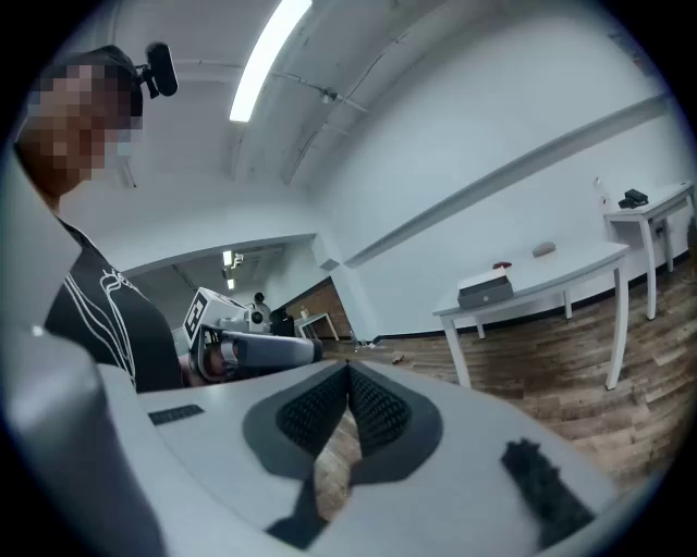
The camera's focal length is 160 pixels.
Operator: Give me the range from the camera to pixel x=256, y=224.
[A] 9.07 m [B] 4.31 m [C] 2.05 m [D] 0.97 m
Robot: [C] 2.05 m
Operator: If I'm looking through this camera, how far away is pixel x=492, y=345?
[A] 1.22 m [B] 0.72 m
Robot: [A] 1.22 m
Operator: Check whether the distance from the camera to pixel x=300, y=244 is below 5 m.
[A] Yes [B] No
Robot: [A] Yes
Operator: Out of pixel x=433, y=392 and pixel x=357, y=188, which one is the farther away?
[A] pixel x=357, y=188 [B] pixel x=433, y=392
Robot: [A] pixel x=357, y=188
